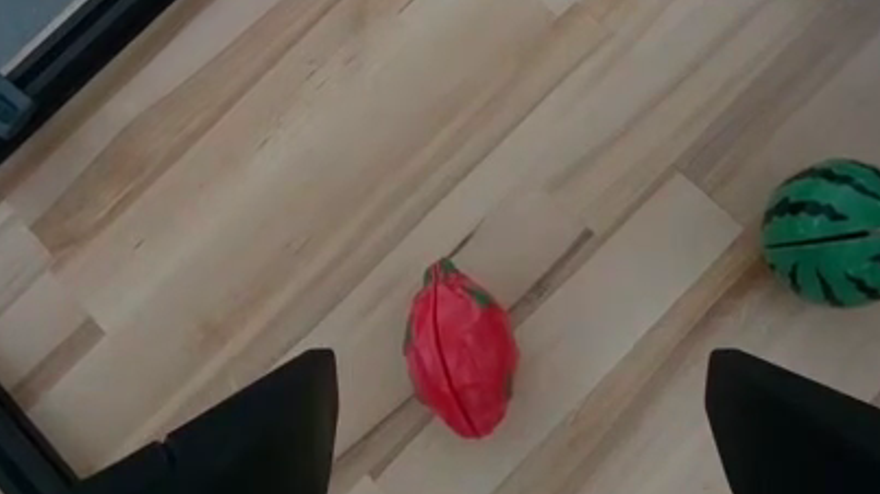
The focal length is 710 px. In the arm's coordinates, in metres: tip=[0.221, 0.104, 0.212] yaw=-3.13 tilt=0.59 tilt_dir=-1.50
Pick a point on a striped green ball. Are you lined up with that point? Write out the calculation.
Striped green ball: at (843, 232)
Where the gripper would land: (510, 423)
Offset right in the image ≈ 0.133 m
Offset up in the image ≈ 0.070 m
Image right, in the arm's axes = (cos(yaw), sin(yaw)) = (cos(-3.13), sin(-3.13)) = (-1.000, -0.012)
Image up, in the arm's axes = (-sin(yaw), cos(yaw)) = (0.012, -1.000)
Move = offset right · image right + offset up · image up = 0.133 · (-1.000, -0.012) + 0.070 · (0.012, -1.000) = (-0.132, -0.072) m
Goal = tip + move = (0.221, 0.104) + (-0.132, -0.072) = (0.089, 0.032) m
Length of the move = √((-0.132)² + (-0.072)²) = 0.150 m
Lined up (within 0.02 m)? 0.150 ≥ 0.02, so no
